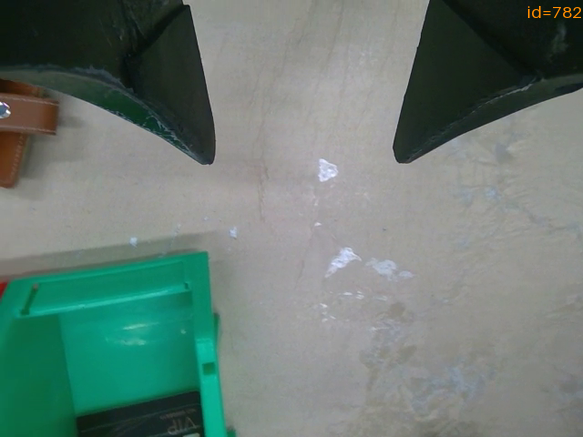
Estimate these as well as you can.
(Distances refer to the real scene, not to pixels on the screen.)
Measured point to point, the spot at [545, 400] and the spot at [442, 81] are 0.346 m apart.
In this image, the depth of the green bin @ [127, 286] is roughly 0.213 m.
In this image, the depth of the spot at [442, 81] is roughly 0.100 m.
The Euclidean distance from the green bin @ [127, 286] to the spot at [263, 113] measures 0.152 m.
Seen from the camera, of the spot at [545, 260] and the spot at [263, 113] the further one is the spot at [545, 260].
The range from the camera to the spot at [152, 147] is 0.253 m.
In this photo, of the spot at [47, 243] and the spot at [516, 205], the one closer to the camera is the spot at [47, 243].
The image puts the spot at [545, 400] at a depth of 0.311 m.
